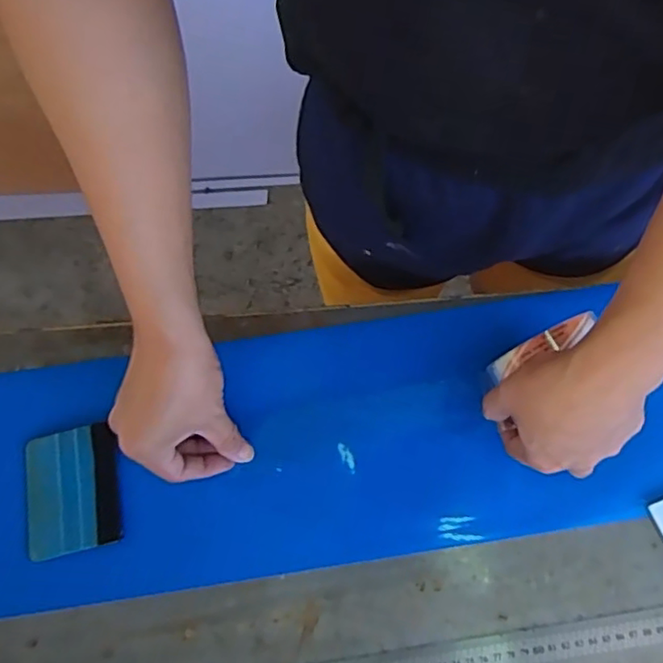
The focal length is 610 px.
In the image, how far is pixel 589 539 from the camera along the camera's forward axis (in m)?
0.46

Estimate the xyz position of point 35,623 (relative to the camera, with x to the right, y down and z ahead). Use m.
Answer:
(-0.219, 0.218, 0.479)

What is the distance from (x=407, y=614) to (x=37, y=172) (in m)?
1.45

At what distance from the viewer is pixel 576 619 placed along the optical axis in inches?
17.38

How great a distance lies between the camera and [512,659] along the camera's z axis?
1.429ft

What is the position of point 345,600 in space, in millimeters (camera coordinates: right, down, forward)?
(12, 200, 461)

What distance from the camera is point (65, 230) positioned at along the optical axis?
151.4 cm

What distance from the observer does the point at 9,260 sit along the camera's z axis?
58.77 inches

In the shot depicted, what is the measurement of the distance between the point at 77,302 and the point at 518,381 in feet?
4.27

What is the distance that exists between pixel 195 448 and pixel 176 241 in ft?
0.58

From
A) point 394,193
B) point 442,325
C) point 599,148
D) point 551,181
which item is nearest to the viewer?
point 599,148

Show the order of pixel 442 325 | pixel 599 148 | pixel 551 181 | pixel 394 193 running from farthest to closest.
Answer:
pixel 442 325
pixel 394 193
pixel 551 181
pixel 599 148

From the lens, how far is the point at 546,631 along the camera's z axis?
0.44m

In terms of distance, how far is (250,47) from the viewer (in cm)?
120.0

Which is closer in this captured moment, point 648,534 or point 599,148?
point 599,148

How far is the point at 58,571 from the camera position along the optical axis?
488 millimetres

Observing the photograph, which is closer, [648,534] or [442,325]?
[648,534]

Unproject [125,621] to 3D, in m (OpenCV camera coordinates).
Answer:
(-0.151, 0.215, 0.472)

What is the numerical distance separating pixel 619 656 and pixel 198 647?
305mm

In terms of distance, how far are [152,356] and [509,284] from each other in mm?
385

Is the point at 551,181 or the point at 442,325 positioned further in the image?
the point at 442,325

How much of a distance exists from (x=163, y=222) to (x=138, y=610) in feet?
0.95

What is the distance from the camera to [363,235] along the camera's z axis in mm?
537
